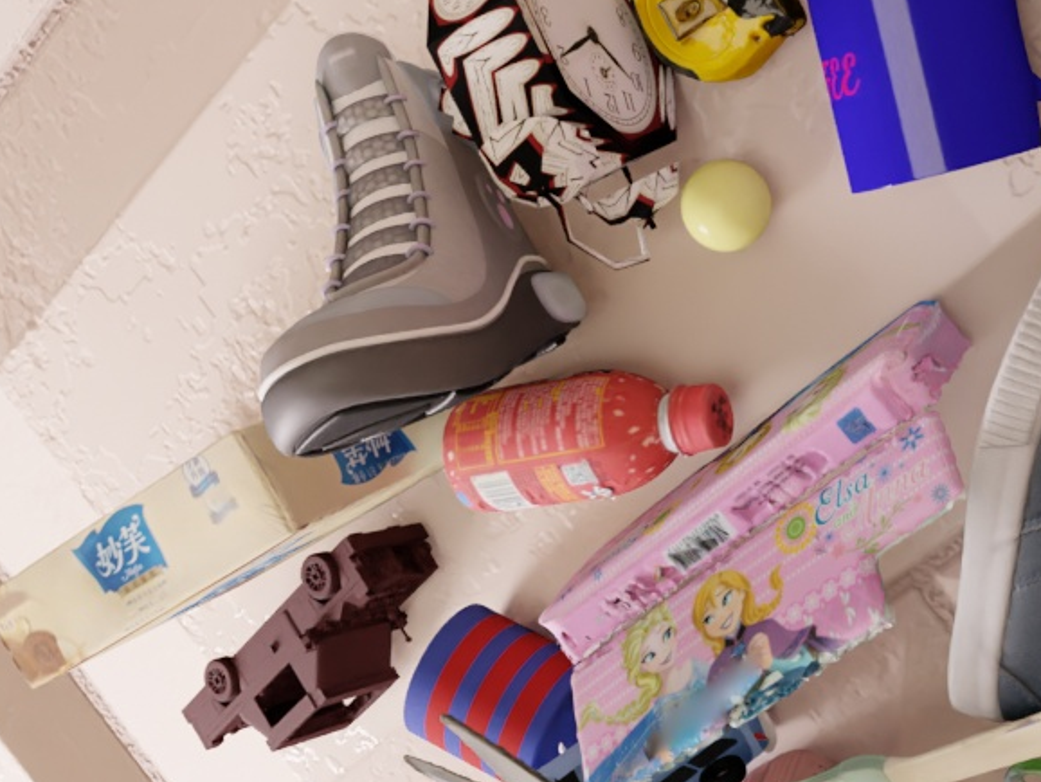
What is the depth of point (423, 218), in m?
0.63
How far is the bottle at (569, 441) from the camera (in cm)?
77.9
